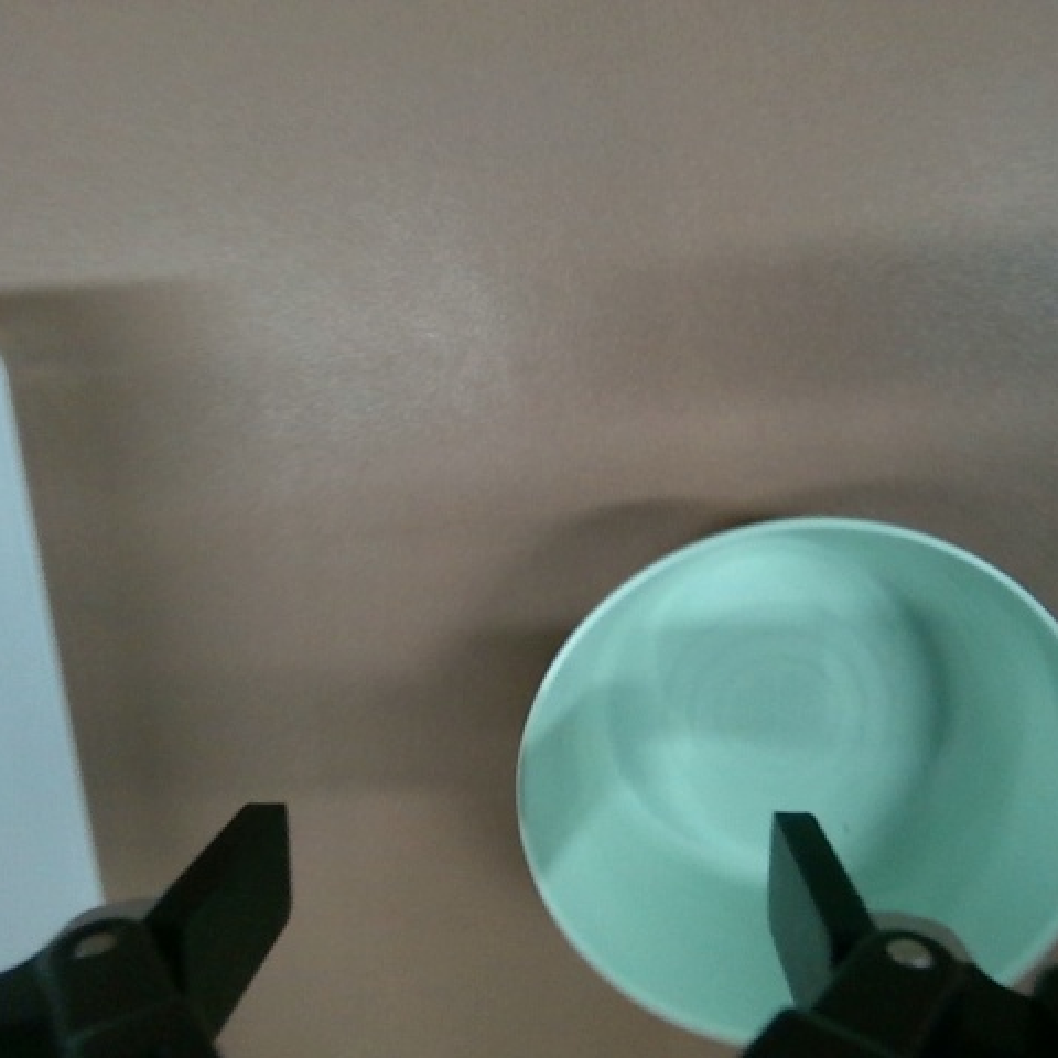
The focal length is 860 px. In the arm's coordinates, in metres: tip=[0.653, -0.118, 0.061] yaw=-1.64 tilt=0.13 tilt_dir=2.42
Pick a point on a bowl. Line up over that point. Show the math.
Bowl: at (845, 671)
Going straight down, the gripper lands at: (545, 804)
Gap right in the image ≈ 0.071 m
Gap up in the image ≈ 0.019 m
Image right, in the arm's axes = (cos(yaw), sin(yaw)) = (cos(-1.64), sin(-1.64)) = (-0.069, -0.998)
Image up, in the arm's axes = (-sin(yaw), cos(yaw)) = (0.998, -0.069)
Move = gap right × image right + gap up × image up = 0.071 × (-0.069, -0.998) + 0.019 × (0.998, -0.069) = (0.014, -0.072) m
New position = tip + move = (0.653, -0.118) + (0.014, -0.072) = (0.667, -0.190) m
Length of the move = √(0.014² + (-0.072)²) = 0.073 m
Lined up to begin with (within 0.02 m)? 0.073 ≥ 0.02, so no
